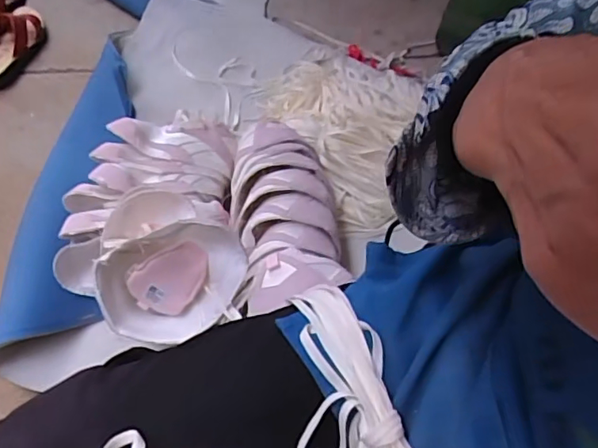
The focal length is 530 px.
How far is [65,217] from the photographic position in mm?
775

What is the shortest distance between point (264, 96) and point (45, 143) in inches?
17.25

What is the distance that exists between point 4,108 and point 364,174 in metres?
0.75

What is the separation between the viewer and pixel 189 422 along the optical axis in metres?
0.39

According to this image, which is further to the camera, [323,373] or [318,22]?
[318,22]

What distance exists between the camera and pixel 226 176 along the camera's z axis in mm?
856

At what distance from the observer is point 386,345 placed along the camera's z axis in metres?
0.41

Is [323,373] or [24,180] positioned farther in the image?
[24,180]

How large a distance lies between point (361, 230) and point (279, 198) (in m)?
0.20

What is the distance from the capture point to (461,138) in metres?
0.21

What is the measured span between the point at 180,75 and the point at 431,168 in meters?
0.89

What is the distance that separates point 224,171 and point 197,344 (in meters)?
0.47

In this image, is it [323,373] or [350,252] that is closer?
[323,373]

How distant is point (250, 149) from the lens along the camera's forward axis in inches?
32.51

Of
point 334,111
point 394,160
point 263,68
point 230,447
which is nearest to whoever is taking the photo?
point 394,160

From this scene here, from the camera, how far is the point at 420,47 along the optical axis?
123.9 centimetres

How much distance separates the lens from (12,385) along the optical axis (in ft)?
2.43

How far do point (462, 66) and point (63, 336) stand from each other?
2.302 feet

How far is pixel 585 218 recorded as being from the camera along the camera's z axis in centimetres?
12.5

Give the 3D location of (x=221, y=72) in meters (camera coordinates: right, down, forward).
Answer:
(-0.163, -0.318, 1.112)

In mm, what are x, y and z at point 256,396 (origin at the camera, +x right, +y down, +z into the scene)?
(-33, 131, 403)

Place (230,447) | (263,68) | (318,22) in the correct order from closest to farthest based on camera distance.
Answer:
(230,447), (263,68), (318,22)

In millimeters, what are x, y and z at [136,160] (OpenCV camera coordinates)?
(-246, -96, 799)
